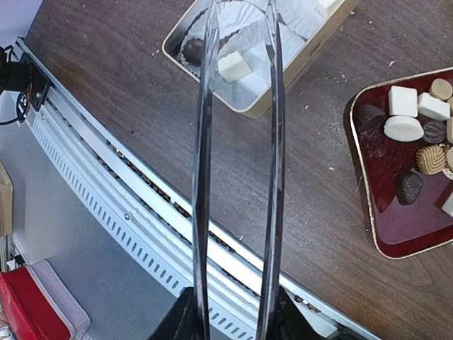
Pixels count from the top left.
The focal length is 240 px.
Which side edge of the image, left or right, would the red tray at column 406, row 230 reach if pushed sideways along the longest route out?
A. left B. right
A
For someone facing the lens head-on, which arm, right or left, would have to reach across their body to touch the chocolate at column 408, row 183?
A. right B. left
A
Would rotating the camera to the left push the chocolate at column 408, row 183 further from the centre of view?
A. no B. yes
B
